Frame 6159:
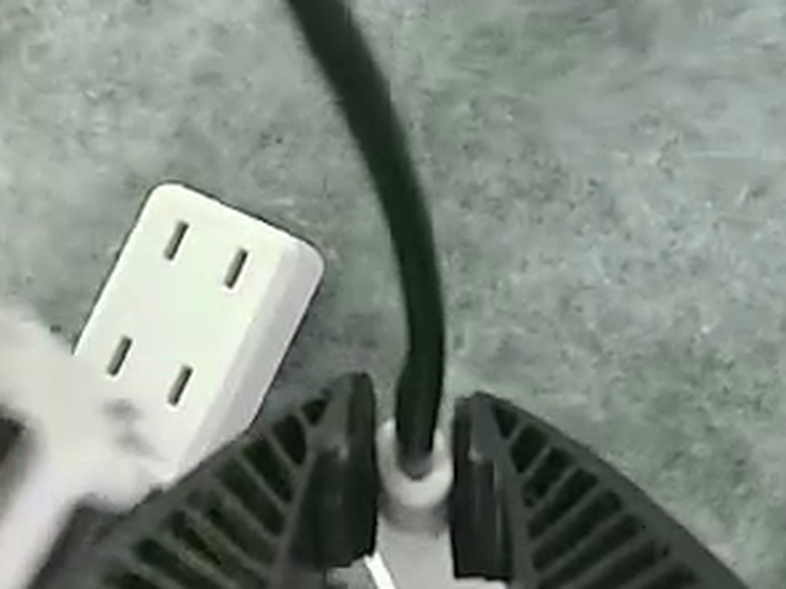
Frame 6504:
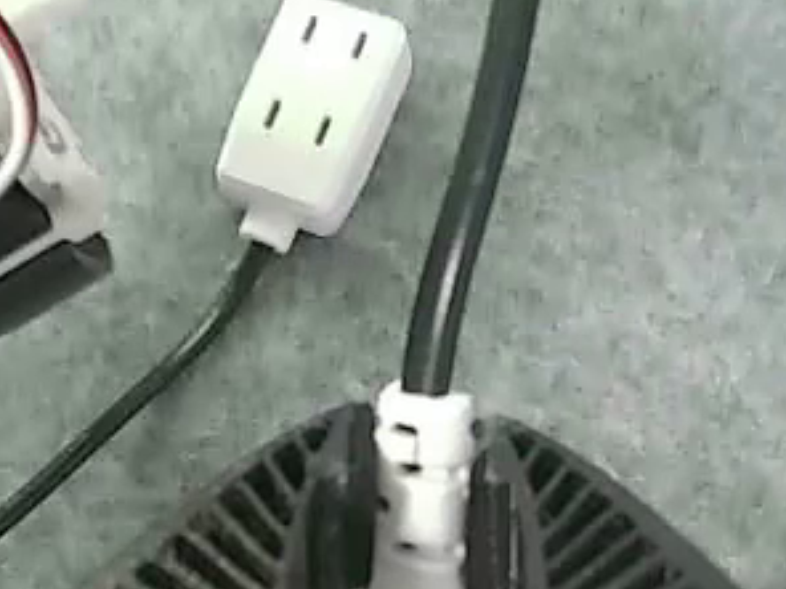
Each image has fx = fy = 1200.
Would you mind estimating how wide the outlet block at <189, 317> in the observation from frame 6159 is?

roughly 3.5 cm

